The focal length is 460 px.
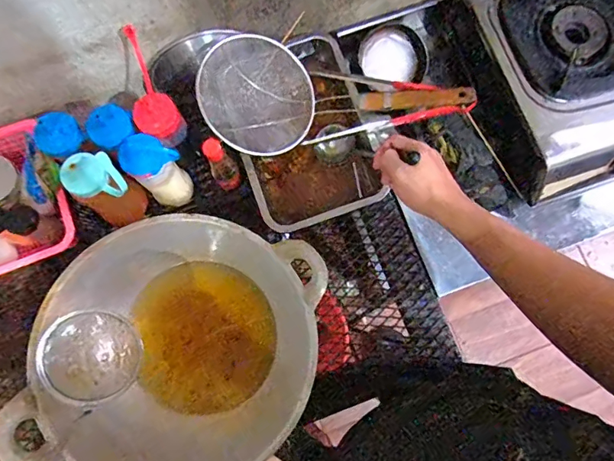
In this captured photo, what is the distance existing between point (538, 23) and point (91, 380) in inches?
31.82

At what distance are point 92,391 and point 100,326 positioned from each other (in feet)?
0.25

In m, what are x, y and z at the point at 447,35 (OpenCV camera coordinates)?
(0.244, -0.339, 0.802)

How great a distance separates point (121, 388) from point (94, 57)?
491 mm

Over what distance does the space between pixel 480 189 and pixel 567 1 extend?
0.31 metres

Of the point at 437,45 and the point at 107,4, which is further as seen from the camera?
the point at 437,45

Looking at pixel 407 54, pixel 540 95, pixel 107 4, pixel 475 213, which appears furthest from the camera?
pixel 407 54

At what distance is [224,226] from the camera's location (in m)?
0.70

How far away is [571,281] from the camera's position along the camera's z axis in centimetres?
44.2

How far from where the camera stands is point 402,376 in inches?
28.42

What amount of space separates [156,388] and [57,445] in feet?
0.49

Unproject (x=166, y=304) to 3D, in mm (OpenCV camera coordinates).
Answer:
(-221, 116, 729)

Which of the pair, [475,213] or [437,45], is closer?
[475,213]

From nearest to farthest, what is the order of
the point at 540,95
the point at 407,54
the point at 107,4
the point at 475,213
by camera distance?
1. the point at 475,213
2. the point at 107,4
3. the point at 540,95
4. the point at 407,54

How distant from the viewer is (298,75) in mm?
764

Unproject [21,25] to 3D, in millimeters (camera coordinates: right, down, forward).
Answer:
(-381, -274, 617)

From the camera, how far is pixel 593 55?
0.70 m

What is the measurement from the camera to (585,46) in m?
0.70

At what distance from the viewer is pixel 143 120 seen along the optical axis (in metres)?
0.64

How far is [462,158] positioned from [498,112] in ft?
0.29

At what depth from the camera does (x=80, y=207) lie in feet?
2.43

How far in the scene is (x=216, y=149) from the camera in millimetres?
660

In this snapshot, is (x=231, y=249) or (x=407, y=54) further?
(x=407, y=54)
